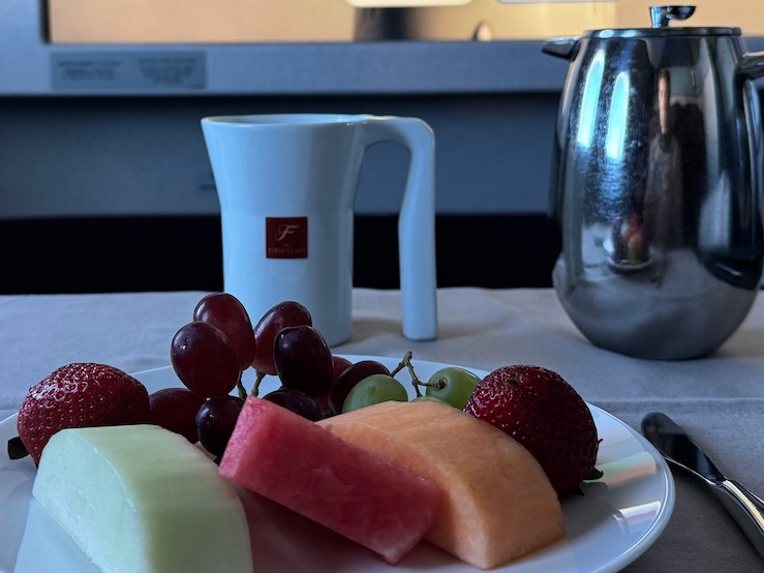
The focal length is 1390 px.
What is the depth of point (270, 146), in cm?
62.8
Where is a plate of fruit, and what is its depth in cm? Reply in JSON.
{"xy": [303, 487], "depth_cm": 37.9}
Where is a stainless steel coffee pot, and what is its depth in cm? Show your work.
Position in the image: (678, 180)
Opposite edges: (625, 354), (728, 28)
Span in the image = √((728 - 625)² + (354 - 28)²) = 342 px
True span ≈ 14.8 cm
Distance from the camera = focal length × true span / span in the image = 1390 × 14.8 / 342 = 60.2 cm
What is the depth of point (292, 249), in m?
0.641
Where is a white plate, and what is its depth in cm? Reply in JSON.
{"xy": [307, 554], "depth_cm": 38.6}
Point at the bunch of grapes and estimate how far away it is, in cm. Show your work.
Position in the image: (281, 359)
Opposite edges: (173, 368), (474, 378)
Span in the image = √((474 - 173)² + (378 - 368)²) = 301 px
True span ≈ 10.9 cm
Distance from the camera = focal length × true span / span in the image = 1390 × 10.9 / 301 = 50.3 cm
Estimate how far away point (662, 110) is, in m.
0.596
